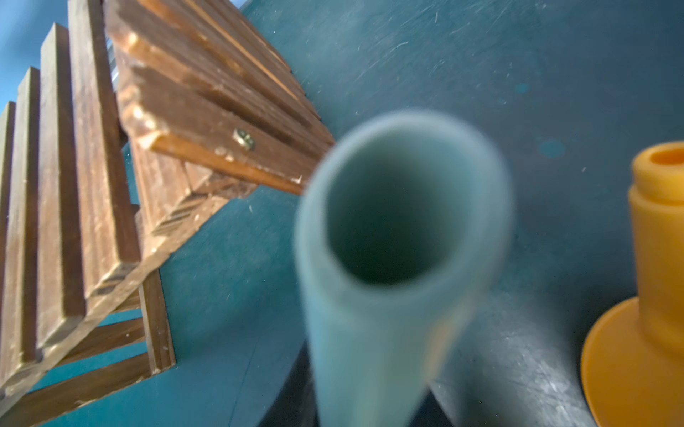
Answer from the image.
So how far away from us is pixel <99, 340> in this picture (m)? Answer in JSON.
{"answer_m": 0.242}
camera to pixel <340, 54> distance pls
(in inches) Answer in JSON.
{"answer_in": 10.0}
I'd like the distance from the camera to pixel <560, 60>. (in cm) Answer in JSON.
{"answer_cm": 17.0}
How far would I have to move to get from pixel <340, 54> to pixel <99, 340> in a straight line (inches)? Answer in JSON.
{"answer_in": 14.5}
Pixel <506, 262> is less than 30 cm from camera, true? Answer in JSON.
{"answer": true}
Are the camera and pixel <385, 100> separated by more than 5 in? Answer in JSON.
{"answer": true}
